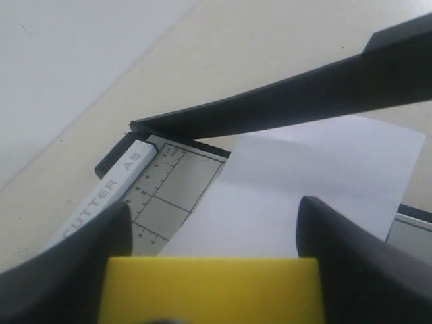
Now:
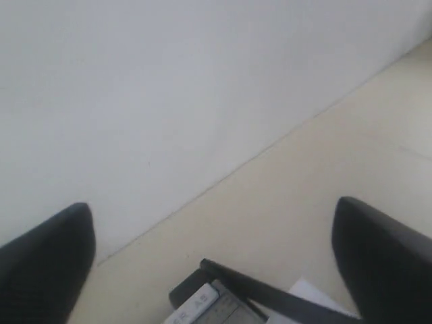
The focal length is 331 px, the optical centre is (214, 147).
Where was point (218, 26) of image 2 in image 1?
out of view
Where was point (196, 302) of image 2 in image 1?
[125, 164]
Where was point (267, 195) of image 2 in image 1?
[208, 40]
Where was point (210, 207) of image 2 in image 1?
[142, 74]
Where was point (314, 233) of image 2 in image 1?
[271, 59]
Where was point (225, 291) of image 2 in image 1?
[164, 142]
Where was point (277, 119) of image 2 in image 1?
out of view
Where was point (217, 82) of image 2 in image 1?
out of view
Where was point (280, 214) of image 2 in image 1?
[227, 54]
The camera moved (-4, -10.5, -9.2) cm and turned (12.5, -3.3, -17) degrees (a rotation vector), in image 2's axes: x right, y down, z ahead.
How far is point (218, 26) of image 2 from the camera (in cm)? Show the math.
In image 1: out of view, so can't triangulate
Estimated depth ≈ 39.3 cm
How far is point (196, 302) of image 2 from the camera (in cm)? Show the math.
In image 1: (125, 164)
Lens distortion: small
Without the rotation = (125, 164) rotated by (-12.5, 3.3, 17) degrees = (131, 212)
Shift in y = 212 - 302 = -90 px
Pixels from centre = 212 - 147 = 65 px
Depth = (focal length * move down - pixels from centre * move ahead) / shift = (331 * (-10.5) - 65 * (-9.2)) / (-90) = (-3475.5 - (-598)) / (-90) = -2877.5 / (-90) = 32.0 cm
